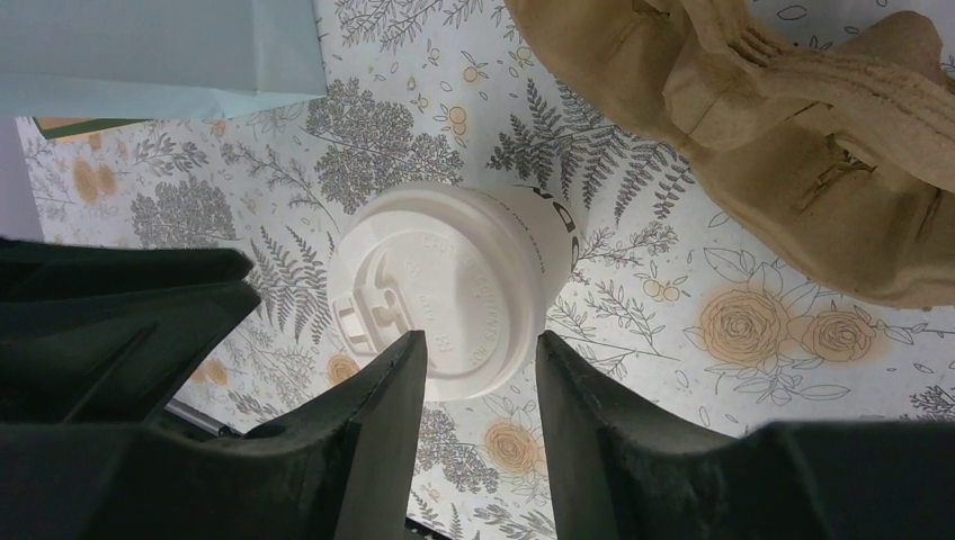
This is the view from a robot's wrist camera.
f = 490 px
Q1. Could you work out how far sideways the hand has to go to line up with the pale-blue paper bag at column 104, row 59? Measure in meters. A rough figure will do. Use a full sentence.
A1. Compared with the fingertips, the pale-blue paper bag sits off to the side by 0.17 m to the left.

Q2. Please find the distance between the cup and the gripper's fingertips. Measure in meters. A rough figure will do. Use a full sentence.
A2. The gap from the gripper tips to the cup is around 0.03 m.

